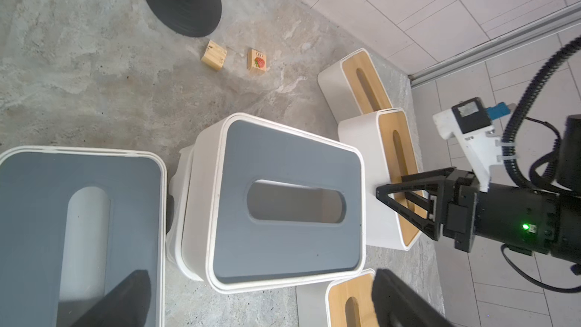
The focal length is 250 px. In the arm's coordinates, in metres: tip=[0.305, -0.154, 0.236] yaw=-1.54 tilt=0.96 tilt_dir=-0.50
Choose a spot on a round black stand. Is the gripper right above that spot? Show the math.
Round black stand: pixel (190, 12)
Where the gripper would land: (154, 246)
Gap right in the picture ≈ 0.020 m
Gap up in the picture ≈ 0.285 m
Picture right, in the arm's axes = (cos(yaw), sin(yaw)) = (cos(-1.54), sin(-1.54)) = (0.031, -1.000)
Picture up, in the arm's axes = (-sin(yaw), cos(yaw)) = (1.000, 0.031)
Move = gap right × picture right + gap up × picture up = 0.020 × (0.031, -1.000) + 0.285 × (1.000, 0.031) = (0.286, -0.011) m
New position = tip + move = (0.305, -0.154) + (0.286, -0.011) = (0.591, -0.165) m
Distance to move = √(0.286² + (-0.011)²) = 0.286 m
Lined up (within 0.02 m)? 0.286 ≥ 0.02, so no
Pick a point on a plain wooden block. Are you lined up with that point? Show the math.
Plain wooden block: pixel (215, 54)
Where the gripper would land: (154, 246)
Gap right in the picture ≈ 0.060 m
Gap up in the picture ≈ 0.235 m
Picture right, in the arm's axes = (cos(yaw), sin(yaw)) = (cos(-1.54), sin(-1.54)) = (0.031, -1.000)
Picture up, in the arm's axes = (-sin(yaw), cos(yaw)) = (1.000, 0.031)
Move = gap right × picture right + gap up × picture up = 0.060 × (0.031, -1.000) + 0.235 × (1.000, 0.031) = (0.237, -0.053) m
New position = tip + move = (0.305, -0.154) + (0.237, -0.053) = (0.542, -0.207) m
Distance to move = √(0.237² + (-0.053)²) = 0.243 m
Lined up (within 0.02 m)? 0.243 ≥ 0.02, so no
